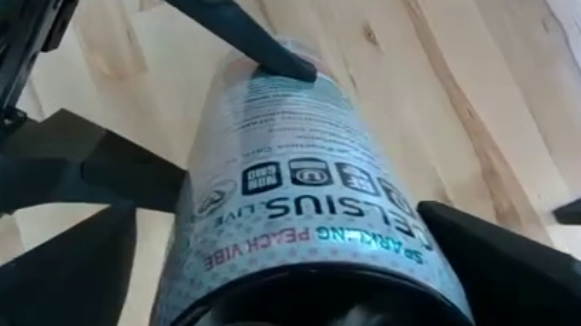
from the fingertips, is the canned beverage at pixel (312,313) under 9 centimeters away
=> Yep
